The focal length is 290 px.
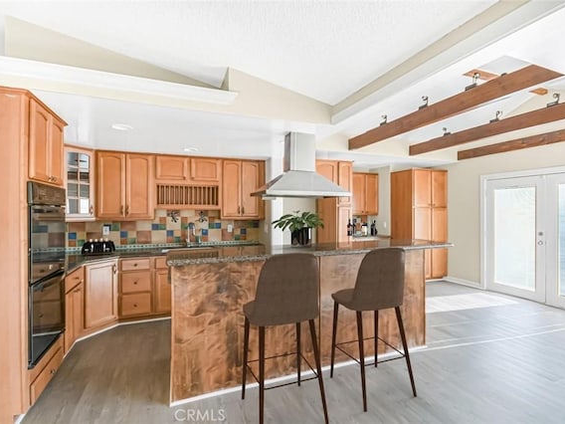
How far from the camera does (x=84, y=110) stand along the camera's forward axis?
2526 millimetres

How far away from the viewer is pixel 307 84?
276cm

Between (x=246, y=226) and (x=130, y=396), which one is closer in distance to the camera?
(x=130, y=396)

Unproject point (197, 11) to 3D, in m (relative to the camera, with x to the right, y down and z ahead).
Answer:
(-0.54, -1.28, 1.87)

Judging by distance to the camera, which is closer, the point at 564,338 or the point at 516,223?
the point at 564,338

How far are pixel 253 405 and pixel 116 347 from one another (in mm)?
1840

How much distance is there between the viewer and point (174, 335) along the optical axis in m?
2.22

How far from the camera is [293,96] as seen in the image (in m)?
2.94

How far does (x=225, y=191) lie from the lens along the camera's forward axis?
4571 millimetres

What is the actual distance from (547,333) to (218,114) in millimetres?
4443

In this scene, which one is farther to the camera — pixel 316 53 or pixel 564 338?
pixel 564 338

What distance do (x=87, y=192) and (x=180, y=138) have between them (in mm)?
1518

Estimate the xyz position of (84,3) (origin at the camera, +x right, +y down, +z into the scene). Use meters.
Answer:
(-1.26, -1.33, 1.87)

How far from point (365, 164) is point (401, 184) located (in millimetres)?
851

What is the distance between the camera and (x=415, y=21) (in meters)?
1.86

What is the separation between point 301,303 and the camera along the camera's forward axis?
201 centimetres

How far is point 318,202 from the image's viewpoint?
5328mm

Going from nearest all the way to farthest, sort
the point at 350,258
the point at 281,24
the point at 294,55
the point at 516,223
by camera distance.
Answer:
the point at 281,24 < the point at 294,55 < the point at 350,258 < the point at 516,223

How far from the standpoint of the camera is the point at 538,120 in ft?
11.0

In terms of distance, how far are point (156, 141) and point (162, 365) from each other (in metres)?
2.48

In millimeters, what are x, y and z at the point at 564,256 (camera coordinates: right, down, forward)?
(4130, 648, 4284)

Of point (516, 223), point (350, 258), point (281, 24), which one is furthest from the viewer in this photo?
point (516, 223)

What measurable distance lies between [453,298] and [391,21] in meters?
4.54
